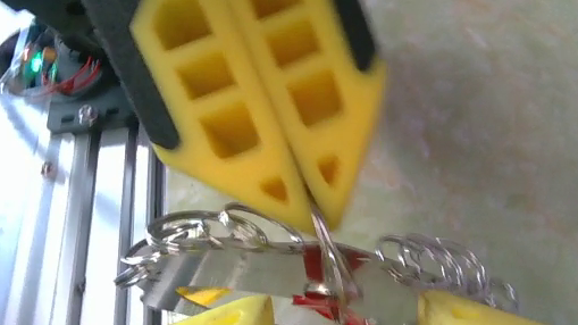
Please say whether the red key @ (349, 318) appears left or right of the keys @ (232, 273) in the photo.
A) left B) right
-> B
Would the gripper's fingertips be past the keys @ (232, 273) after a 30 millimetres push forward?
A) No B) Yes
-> B
